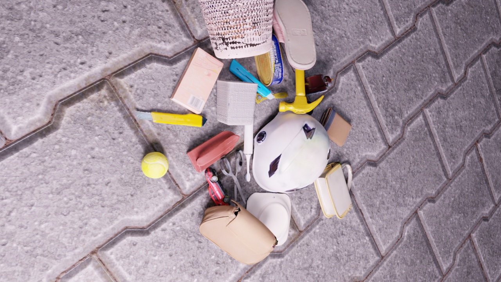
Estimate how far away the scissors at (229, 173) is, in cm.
100.9
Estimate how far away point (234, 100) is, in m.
0.929
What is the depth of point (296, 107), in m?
1.113
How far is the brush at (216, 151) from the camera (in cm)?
96.1
